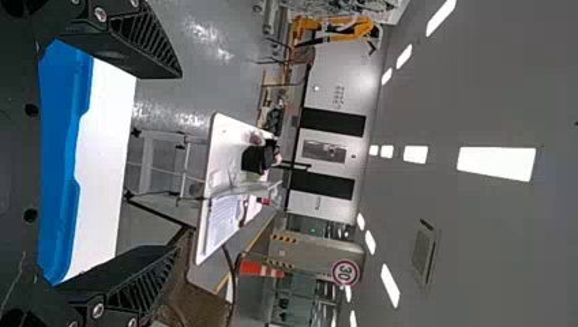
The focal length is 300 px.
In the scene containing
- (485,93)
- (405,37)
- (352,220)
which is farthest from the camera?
(352,220)

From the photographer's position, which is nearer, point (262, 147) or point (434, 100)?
point (262, 147)

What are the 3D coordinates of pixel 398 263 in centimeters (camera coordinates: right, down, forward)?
(181.6, 169.7, 489.9)

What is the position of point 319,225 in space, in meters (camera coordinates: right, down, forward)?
(0.968, 2.056, 9.560)

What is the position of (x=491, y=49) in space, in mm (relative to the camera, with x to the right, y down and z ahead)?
(2159, -1206, 3130)

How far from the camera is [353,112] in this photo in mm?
9390

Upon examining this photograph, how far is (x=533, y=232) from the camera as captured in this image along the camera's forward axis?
7.034 ft

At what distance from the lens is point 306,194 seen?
9.57 metres

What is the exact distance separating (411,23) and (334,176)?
475.7cm

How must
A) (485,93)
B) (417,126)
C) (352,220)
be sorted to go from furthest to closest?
(352,220) > (417,126) > (485,93)

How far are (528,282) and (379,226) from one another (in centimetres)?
448.3

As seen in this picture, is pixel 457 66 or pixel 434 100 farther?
pixel 434 100

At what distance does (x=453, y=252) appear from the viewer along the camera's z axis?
10.576 feet

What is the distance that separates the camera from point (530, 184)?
2.24 metres

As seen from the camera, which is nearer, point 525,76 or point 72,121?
point 72,121

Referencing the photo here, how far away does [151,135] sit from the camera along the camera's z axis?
1.22 m

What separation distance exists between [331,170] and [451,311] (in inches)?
258.28

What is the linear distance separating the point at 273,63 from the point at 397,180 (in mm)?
3264

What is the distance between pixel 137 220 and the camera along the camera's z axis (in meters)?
1.94

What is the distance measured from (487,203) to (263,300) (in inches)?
314.45

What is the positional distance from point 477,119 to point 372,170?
5.28 metres

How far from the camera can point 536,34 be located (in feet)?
8.07

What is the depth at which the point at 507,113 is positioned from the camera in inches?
105.24
